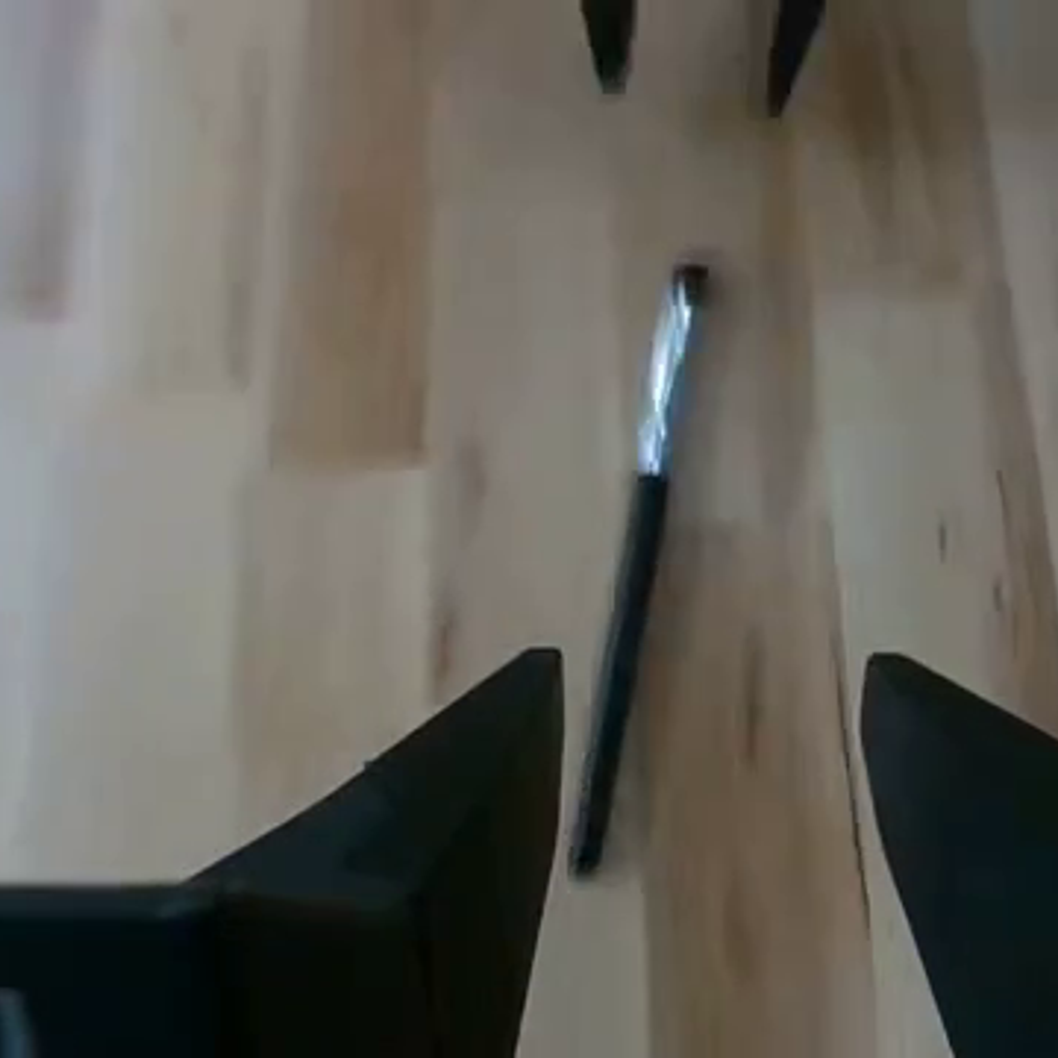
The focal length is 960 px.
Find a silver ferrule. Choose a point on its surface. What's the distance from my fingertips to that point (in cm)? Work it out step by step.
Where the fingertips would meet: at (732, 703), depth ≈ 11.0 cm
Silver ferrule: at (674, 339), depth ≈ 21.2 cm
Ahead = object depth − fingertip depth = 21.2 − 11.0 = 10.2 cm
Right of the fingertips ≈ -0.3 cm
Down from the fingertips ≈ -6.3 cm
Total distance = √(ahead² + right² + down²) = √(10.2² + (-0.3)² + (-6.3)²) = 12.0 cm
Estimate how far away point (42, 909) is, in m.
0.034
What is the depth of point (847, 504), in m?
0.202
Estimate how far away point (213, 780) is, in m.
0.201
